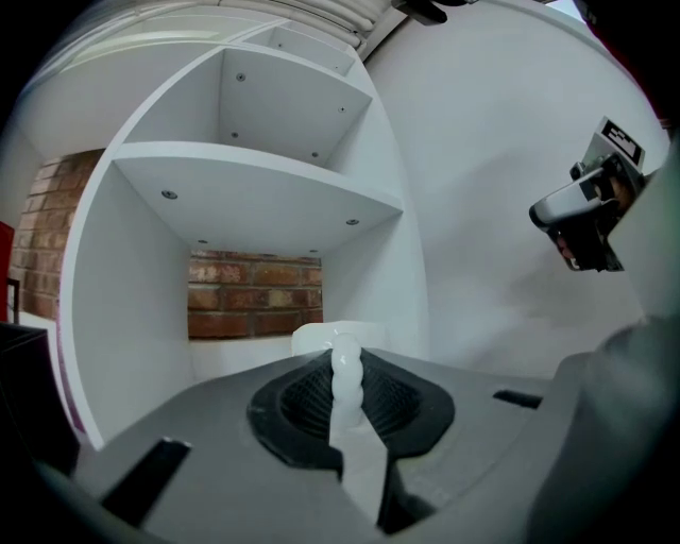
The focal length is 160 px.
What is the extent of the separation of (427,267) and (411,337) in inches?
16.27

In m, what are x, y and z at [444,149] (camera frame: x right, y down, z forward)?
(0.362, -0.424, 0.423)

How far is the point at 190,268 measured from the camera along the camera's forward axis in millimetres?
274

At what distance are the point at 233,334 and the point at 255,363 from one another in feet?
0.315

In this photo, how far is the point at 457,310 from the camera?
1.324 ft

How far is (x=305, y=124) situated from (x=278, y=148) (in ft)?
0.283

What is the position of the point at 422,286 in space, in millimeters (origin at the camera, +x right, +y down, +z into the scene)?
(86, 17, 159)

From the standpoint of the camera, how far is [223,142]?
24.7cm

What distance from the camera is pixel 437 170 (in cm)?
45.6

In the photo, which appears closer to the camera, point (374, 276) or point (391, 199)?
point (391, 199)

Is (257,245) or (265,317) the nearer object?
(257,245)

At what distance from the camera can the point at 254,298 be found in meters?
0.337

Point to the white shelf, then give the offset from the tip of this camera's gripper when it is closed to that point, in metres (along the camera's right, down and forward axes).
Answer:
[255,191], offset (-0.077, -0.117, 0.003)

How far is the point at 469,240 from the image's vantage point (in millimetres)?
385

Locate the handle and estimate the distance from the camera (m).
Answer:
[345,372], 0.091 m

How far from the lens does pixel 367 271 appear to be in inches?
8.41

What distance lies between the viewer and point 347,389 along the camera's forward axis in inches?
3.57

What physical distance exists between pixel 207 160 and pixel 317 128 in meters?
0.289

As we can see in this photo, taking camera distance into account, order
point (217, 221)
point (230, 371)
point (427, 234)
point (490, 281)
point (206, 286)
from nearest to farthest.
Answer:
1. point (217, 221)
2. point (230, 371)
3. point (206, 286)
4. point (490, 281)
5. point (427, 234)
